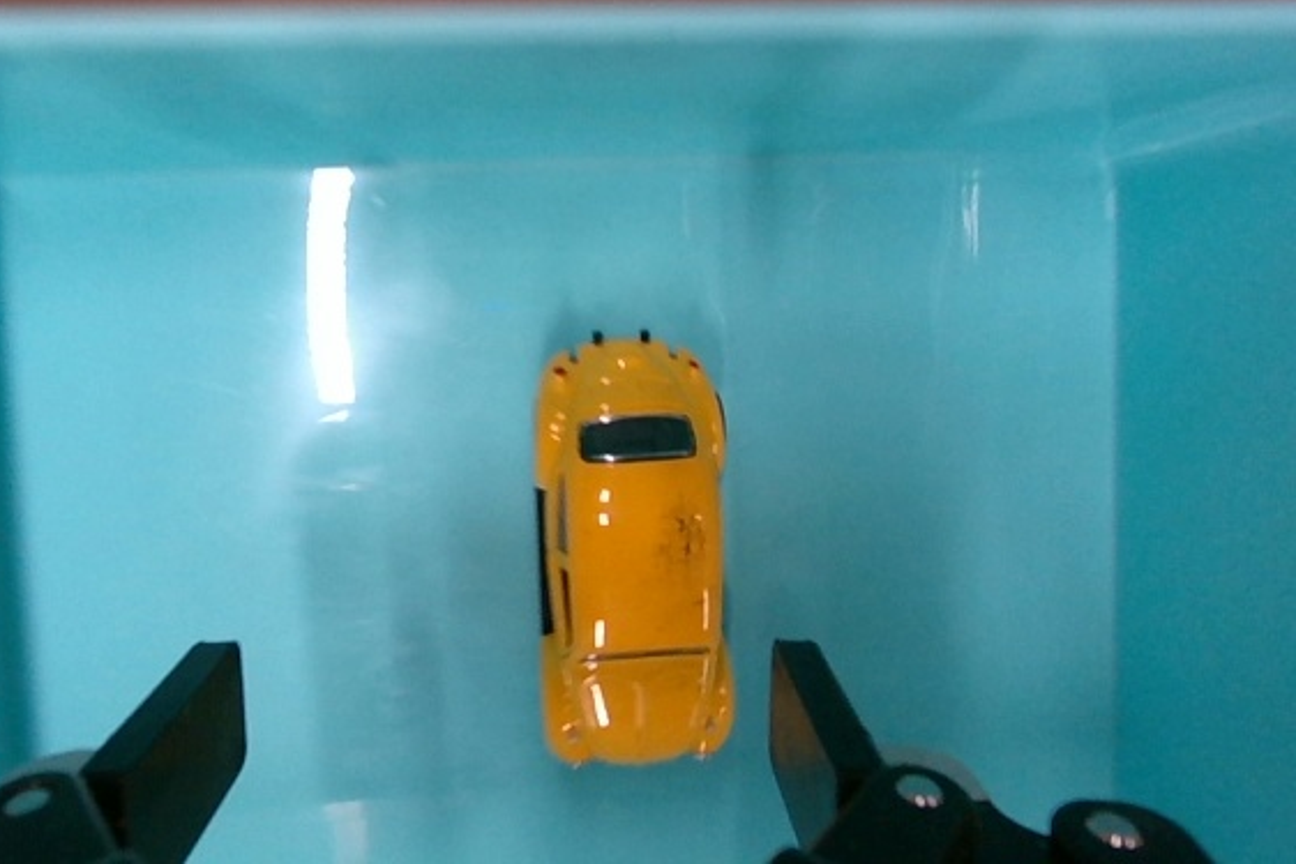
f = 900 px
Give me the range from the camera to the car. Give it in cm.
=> Roughly 19.1 centimetres.
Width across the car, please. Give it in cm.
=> Roughly 4.1 centimetres.
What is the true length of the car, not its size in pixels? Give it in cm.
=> Roughly 9.4 centimetres.
